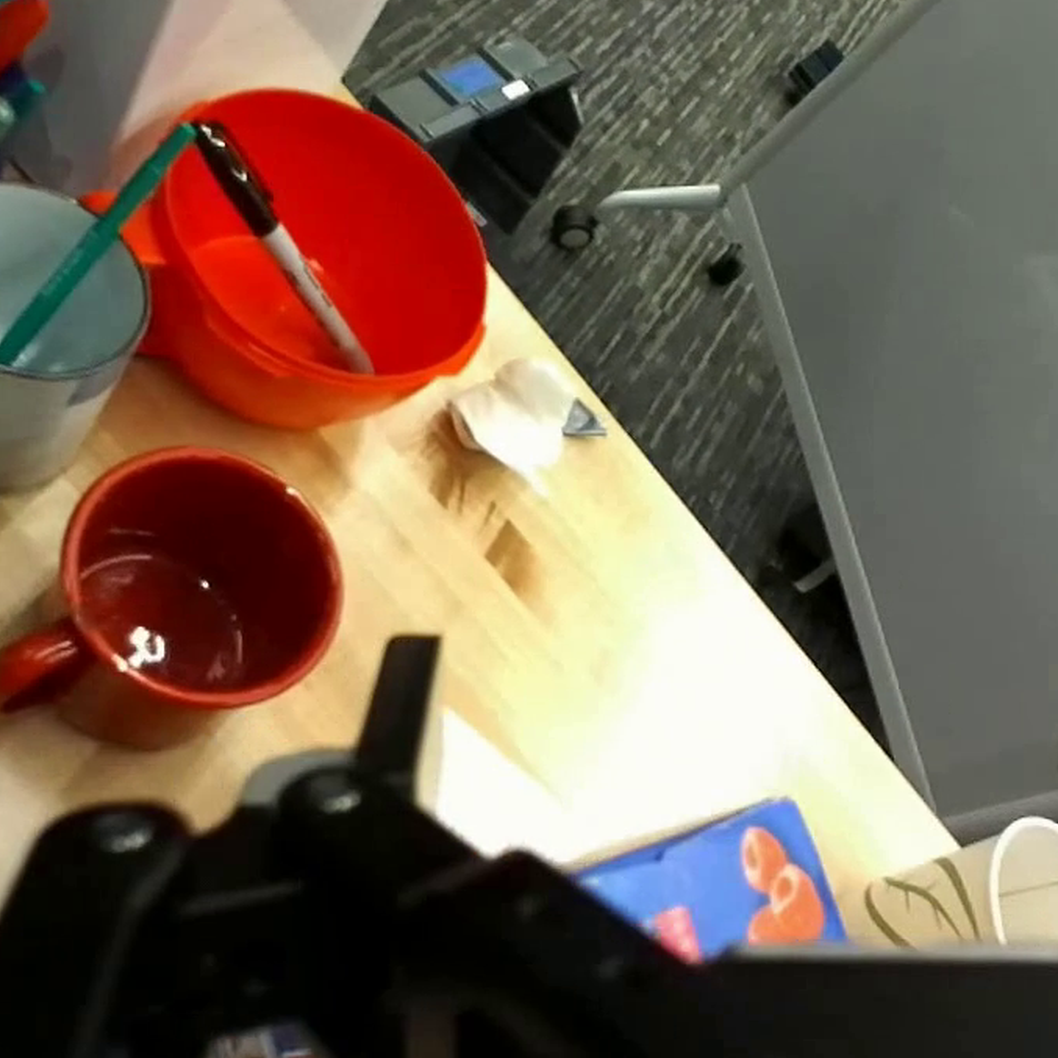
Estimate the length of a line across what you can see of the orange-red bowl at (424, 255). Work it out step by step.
Actual span: about 14.6 cm
Edges: (237, 418), (385, 122)
Apparent span = sqrt((385 - 237)^2 + (418 - 122)^2) = 331 px
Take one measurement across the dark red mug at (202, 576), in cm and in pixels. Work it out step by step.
Actual span: about 10.8 cm
Edges: (105, 742), (265, 471)
Apparent span = sqrt((265 - 105)^2 + (742 - 471)^2) = 315 px
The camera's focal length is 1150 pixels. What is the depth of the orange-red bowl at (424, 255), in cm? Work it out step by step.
Distance = focal length * actual span / apparent span = 1150 * 14.6 / 331 = 50.7 cm
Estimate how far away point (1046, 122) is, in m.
1.564
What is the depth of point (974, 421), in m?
1.681
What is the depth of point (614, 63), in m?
2.498
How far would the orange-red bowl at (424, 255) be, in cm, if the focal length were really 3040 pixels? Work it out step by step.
Distance = focal length * actual span / apparent span = 3040 * 14.6 / 331 = 134.1 cm
